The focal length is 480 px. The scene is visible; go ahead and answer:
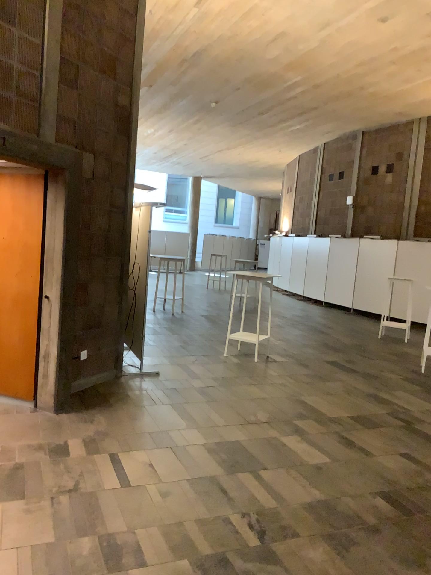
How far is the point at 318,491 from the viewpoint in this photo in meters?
3.11

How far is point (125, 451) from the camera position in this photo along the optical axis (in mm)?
3469

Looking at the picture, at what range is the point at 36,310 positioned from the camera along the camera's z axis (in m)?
4.19

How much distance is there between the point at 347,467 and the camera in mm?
3502

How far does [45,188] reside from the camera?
4082 millimetres

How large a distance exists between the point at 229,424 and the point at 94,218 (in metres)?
2.37

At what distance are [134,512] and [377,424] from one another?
2587 mm

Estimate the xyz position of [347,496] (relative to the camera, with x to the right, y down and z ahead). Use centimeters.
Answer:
(86, 138, 308)

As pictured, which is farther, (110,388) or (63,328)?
(110,388)

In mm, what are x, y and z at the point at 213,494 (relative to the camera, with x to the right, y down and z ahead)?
(-9, 1319, 2973)

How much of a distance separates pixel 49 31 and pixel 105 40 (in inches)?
28.9

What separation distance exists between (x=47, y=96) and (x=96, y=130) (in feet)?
2.28

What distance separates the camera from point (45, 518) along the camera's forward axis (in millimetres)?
2592

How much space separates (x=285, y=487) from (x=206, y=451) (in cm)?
68

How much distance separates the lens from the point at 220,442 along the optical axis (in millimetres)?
3746

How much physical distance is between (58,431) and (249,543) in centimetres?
186

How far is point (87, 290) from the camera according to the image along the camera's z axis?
15.7ft

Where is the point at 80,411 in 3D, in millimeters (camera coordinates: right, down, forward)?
(-1171, 1136, 4199)

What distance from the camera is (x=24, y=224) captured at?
4.18 m

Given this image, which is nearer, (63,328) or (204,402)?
(63,328)
